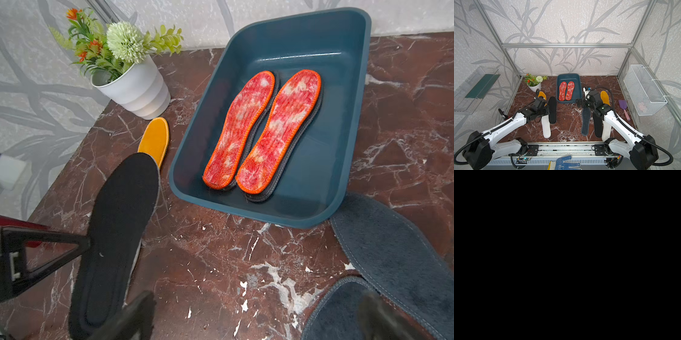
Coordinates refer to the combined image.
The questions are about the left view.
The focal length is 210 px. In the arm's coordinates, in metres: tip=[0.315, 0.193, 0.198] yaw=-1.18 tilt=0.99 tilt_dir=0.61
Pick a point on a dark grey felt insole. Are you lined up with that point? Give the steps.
Dark grey felt insole: pixel (334, 322)
Going straight down, the gripper lands at: (304, 301)
Offset right in the image ≈ 0.031 m
Offset up in the image ≈ -0.019 m
Image right, in the arm's axes = (cos(yaw), sin(yaw)) = (cos(-1.18), sin(-1.18)) = (0.381, -0.925)
Image up, in the arm's axes = (-sin(yaw), cos(yaw)) = (0.925, 0.381)
Move = offset right × image right + offset up × image up = 0.031 × (0.381, -0.925) + (-0.019) × (0.925, 0.381) = (-0.006, -0.036) m
New position = tip + move = (0.315, 0.193) + (-0.006, -0.036) = (0.309, 0.157) m
Length of the move = √((-0.006)² + (-0.036)²) = 0.036 m
Lined up (within 0.02 m)? 0.036 ≥ 0.02, so no
